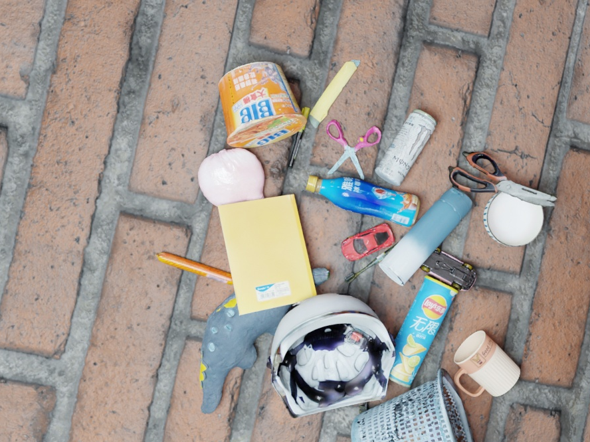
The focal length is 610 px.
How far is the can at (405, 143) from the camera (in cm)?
118.9
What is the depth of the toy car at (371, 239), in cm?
119.6
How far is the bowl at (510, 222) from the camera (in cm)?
121.5
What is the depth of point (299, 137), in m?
1.172
